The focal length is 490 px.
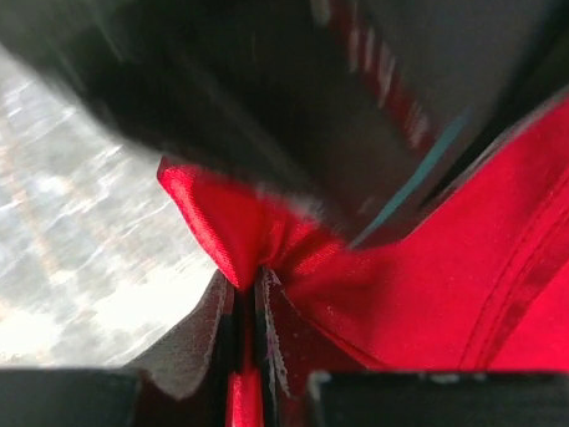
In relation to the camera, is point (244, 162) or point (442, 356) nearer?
point (244, 162)

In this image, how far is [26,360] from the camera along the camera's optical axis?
6.66 inches

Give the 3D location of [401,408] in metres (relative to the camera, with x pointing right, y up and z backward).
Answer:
(0.008, -0.013, -0.033)

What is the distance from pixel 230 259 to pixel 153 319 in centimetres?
5.1

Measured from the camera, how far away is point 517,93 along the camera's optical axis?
68 mm

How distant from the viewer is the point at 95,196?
0.513ft

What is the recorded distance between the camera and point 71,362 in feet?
0.549

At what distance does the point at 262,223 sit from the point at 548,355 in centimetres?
9.3

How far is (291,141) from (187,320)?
0.051 meters

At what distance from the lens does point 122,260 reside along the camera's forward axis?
0.159 m

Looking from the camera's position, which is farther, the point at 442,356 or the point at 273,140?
the point at 442,356

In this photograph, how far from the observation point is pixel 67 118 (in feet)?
0.502

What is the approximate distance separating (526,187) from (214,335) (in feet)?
0.327

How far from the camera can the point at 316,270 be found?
0.147 m

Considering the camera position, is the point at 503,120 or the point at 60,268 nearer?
the point at 503,120

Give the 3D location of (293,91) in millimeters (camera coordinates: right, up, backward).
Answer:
(1, 16, -63)

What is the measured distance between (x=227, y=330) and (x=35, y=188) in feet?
0.308

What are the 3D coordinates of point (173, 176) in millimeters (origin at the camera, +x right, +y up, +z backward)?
(-30, 10, -128)

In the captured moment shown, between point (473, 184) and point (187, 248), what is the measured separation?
8.8 cm

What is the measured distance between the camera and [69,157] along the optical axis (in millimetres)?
155

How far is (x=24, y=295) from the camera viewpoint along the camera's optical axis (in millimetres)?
165
